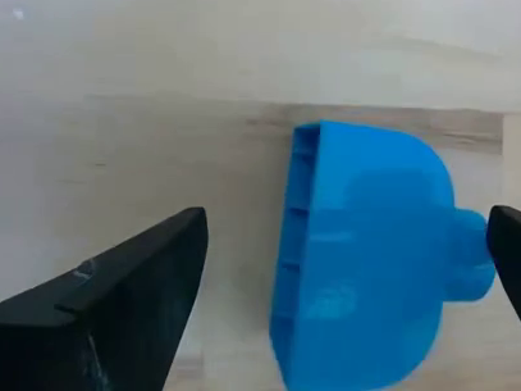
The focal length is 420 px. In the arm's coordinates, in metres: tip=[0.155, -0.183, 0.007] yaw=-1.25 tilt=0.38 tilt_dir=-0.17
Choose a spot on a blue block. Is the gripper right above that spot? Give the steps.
Blue block: pixel (359, 255)
Spot straight below the gripper: (358, 227)
Offset right in the picture ~ -0.003 m
Offset up in the picture ~ -0.004 m
Picture right, in the arm's axes = (cos(yaw), sin(yaw)) = (cos(-1.25), sin(-1.25)) = (0.315, -0.949)
Picture up, in the arm's axes = (-sin(yaw), cos(yaw)) = (0.949, 0.315)
Move = offset right * picture right + offset up * picture up = -0.003 * (0.315, -0.949) + (-0.004) * (0.949, 0.315) = (-0.005, 0.002) m
New position = tip + move = (0.155, -0.183) + (-0.005, 0.002) = (0.150, -0.181) m
Length of the move = sqrt((-0.005)**2 + 0.002**2) = 0.005 m
Lined up (within 0.02 m)? 0.005 < 0.02, so yes
